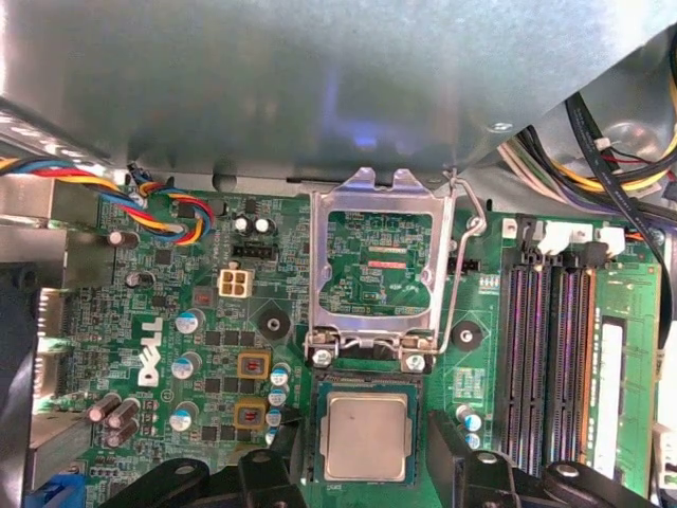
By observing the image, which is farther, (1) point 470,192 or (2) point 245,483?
(1) point 470,192

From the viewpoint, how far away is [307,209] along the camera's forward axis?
0.165 meters

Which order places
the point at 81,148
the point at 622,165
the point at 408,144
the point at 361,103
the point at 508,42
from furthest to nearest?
the point at 622,165, the point at 81,148, the point at 408,144, the point at 361,103, the point at 508,42

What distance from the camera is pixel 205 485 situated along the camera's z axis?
98mm

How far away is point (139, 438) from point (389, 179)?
139mm

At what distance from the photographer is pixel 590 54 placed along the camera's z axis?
6.4 centimetres

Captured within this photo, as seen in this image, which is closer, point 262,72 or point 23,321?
point 262,72

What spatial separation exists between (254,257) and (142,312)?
4.9 cm

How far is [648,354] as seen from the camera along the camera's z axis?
13.0cm

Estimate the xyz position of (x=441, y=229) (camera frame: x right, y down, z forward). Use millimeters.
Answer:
(35, -10, 142)

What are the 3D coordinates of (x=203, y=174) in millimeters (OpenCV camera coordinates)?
(-56, -35, 172)

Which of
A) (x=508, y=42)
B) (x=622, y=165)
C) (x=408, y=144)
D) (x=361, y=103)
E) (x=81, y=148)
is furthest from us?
(x=622, y=165)

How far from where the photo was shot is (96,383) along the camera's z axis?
0.159 m

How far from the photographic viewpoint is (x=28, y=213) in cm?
13.3

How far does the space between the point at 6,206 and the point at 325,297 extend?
111 mm

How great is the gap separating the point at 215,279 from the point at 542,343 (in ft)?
0.424

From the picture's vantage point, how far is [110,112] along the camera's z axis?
0.348 ft

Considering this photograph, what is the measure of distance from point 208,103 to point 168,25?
0.102 ft

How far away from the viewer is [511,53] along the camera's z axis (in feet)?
0.216

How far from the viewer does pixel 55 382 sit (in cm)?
15.5

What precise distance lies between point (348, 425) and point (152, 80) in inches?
4.97

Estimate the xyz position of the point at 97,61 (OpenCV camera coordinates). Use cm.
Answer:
(-4.5, -3.7, 7.8)
